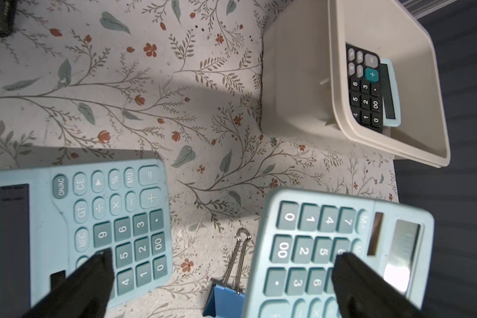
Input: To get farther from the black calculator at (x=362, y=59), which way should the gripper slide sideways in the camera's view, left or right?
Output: left
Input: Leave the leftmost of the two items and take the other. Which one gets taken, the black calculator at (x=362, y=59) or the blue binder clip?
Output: the black calculator
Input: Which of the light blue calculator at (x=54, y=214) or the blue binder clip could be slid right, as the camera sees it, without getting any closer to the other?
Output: the blue binder clip
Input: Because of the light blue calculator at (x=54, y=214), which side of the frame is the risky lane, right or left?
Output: left
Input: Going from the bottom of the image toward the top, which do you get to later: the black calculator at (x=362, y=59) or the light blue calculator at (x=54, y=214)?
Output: the black calculator
